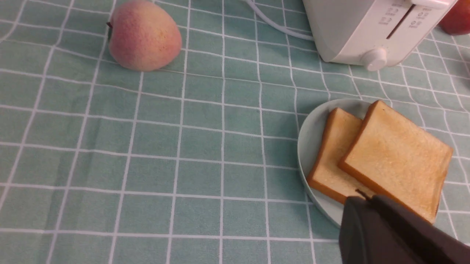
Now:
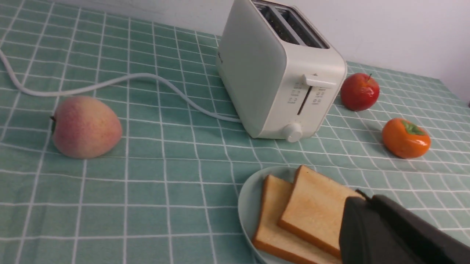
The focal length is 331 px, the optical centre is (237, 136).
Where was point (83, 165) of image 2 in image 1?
[140, 78]
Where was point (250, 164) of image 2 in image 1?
[316, 92]
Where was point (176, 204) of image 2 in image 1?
[232, 129]
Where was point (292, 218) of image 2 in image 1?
[356, 161]
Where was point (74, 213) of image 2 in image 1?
[128, 130]
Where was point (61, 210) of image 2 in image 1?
[118, 124]
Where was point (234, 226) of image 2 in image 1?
[289, 160]
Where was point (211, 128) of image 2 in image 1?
[278, 45]
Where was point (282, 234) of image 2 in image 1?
[343, 178]
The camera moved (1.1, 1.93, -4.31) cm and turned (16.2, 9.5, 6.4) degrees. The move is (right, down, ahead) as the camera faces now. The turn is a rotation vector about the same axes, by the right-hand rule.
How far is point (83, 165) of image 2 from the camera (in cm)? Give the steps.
In image 1: (140, 78)
Lens distortion: small
Without the rotation = (140, 78) rotated by (-16.2, -9.5, -6.4) degrees = (76, 187)
Disparity in y = 187 - 165 = 22 px
Pixels from centre = 187 - 136 = 51 px
Depth = (focal length * move down - pixels from centre * move ahead) / disparity = (331 * 1.93 - 51 * (-4.31)) / 22 = (638.83 - (-219.81)) / 22 = 858.64 / 22 = 39.0 cm
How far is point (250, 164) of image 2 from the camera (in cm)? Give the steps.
In image 1: (316, 92)
Lens distortion: small
Without the rotation = (316, 92) rotated by (-16.2, -9.5, -6.4) degrees = (259, 181)
Disparity in y = 181 - 164 = 17 px
Pixels from centre = 181 - 136 = 45 px
Depth = (focal length * move down - pixels from centre * move ahead) / disparity = (331 * 1.93 - 45 * (-4.31)) / 17 = (638.83 - (-193.95)) / 17 = 832.78 / 17 = 49.0 cm
